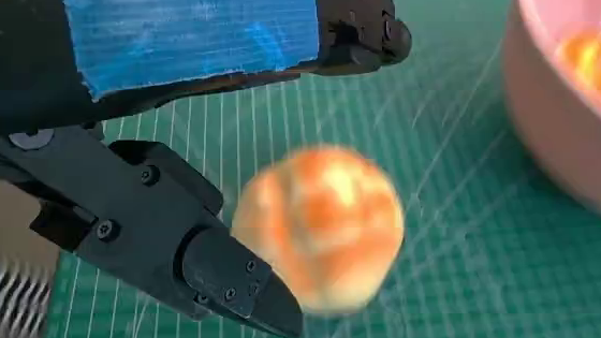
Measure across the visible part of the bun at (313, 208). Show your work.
True size ~ 6.6 cm
Edges: (272, 164), (382, 282)
Apparent size = sqrt((382 - 272)**2 + (282 - 164)**2) = 161 px
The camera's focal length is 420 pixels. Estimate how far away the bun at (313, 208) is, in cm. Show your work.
Depth = focal length * true size / apparent size = 420 * 6.6 / 161 = 17.2 cm
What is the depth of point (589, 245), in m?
0.22
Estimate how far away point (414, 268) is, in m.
0.20
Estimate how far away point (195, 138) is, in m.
0.23
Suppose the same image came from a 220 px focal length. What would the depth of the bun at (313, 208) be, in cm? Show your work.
Depth = focal length * true size / apparent size = 220 * 6.6 / 161 = 9.0 cm
